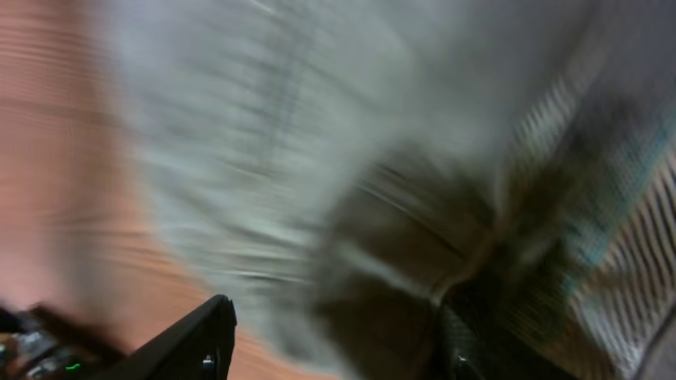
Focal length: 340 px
what is distance of point (44, 44) to the camera
Answer in inches. Number only.
Answer:
10.0
Quick one: depth of point (229, 15), in inches? Number only.
Answer:
7.0
From the camera, how far is point (97, 188), in inches? Number only.
Answer:
11.6
Between point (68, 278) and point (92, 77), which is nearer the lens?
Answer:
point (92, 77)
Point (47, 102) from point (44, 44), distance, in inches? Number only.
Answer:
2.0
How far do you reckon point (92, 77) is from point (68, 278), in inches? Number only.
Answer:
10.8
